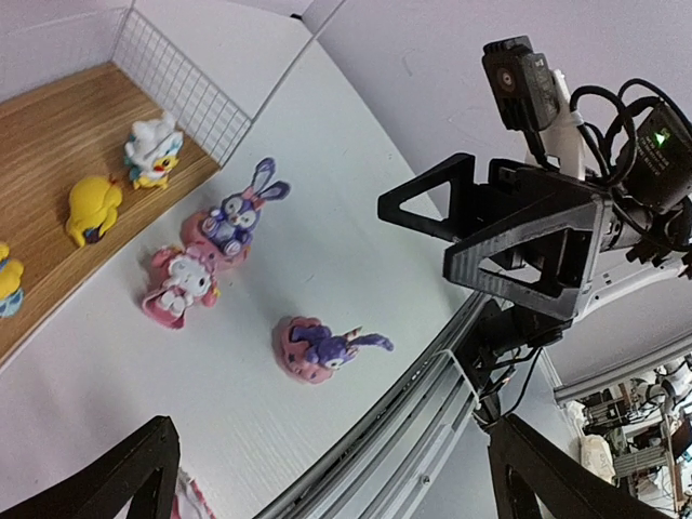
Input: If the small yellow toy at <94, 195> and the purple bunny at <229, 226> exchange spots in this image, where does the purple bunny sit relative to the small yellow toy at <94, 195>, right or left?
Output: Left
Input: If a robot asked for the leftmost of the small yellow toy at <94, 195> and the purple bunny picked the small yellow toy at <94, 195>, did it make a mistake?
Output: No
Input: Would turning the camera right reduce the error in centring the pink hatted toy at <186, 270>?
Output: No
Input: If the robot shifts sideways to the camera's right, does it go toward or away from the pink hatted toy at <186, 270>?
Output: Away from
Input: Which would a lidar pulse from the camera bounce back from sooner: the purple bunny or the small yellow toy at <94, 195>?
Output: The small yellow toy
